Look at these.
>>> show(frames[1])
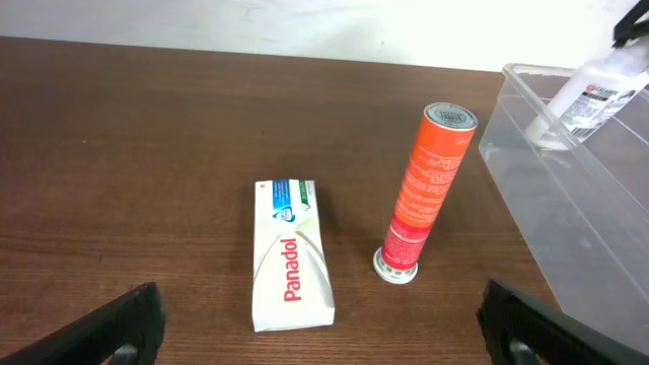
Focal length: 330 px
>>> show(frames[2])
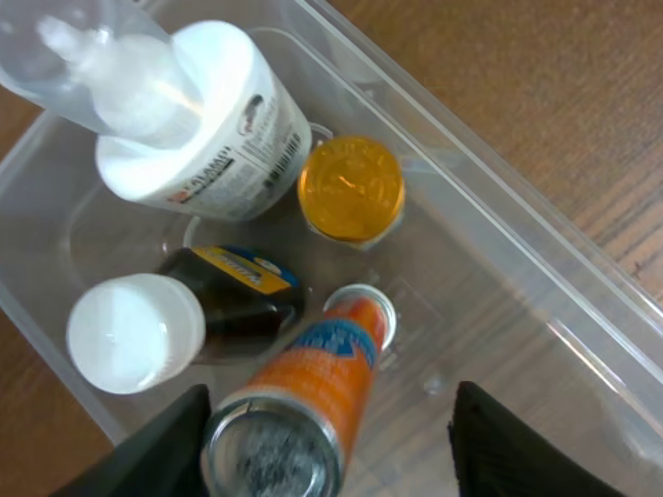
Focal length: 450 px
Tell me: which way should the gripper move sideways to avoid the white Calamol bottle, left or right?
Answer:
Right
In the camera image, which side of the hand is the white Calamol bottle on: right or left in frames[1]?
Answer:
Right
